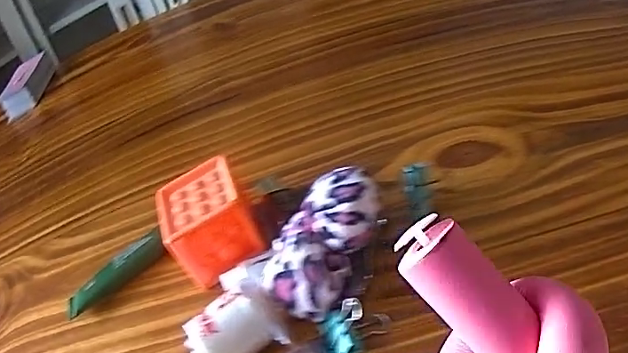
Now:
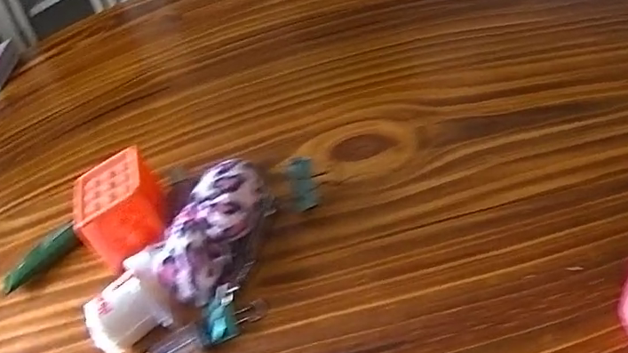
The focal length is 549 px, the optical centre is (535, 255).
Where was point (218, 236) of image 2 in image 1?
[339, 248]
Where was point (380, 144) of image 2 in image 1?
[487, 150]
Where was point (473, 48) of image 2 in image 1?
[561, 54]
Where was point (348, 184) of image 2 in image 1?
[461, 191]
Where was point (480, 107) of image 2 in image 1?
[581, 112]
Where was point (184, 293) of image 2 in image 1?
[302, 309]
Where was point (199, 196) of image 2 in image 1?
[314, 205]
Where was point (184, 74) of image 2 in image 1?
[252, 82]
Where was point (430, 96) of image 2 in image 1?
[528, 102]
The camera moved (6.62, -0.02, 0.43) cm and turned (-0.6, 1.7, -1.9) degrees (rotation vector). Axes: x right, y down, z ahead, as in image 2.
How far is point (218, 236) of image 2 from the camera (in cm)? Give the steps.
In image 1: (339, 248)
Lens distortion: too large to triangulate
Depth by eye: about 27.2 cm
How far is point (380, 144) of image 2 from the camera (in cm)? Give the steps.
In image 1: (487, 150)
Lens distortion: too large to triangulate
Depth by eye: about 36.6 cm
